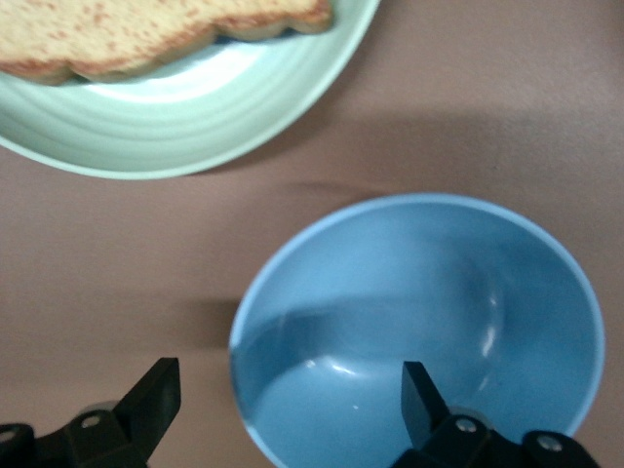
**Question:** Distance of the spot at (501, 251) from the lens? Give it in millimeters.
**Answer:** 151 millimeters

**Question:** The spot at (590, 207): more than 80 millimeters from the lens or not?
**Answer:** Yes

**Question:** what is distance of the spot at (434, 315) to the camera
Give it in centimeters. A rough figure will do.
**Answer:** 18 centimeters

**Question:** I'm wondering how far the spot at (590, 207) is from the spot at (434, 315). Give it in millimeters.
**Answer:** 88 millimeters

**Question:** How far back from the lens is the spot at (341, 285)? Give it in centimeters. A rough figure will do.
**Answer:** 18 centimeters

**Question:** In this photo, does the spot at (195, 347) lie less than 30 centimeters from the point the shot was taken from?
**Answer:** Yes

